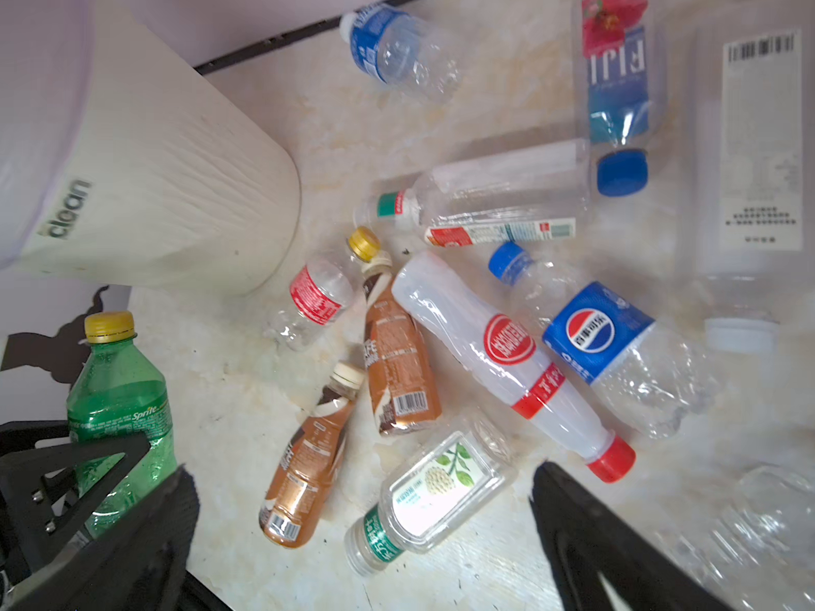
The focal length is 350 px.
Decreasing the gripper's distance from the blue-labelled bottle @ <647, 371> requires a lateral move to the right.
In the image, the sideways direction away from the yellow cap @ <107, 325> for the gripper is right.
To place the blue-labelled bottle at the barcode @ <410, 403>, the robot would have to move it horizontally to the left in the image.
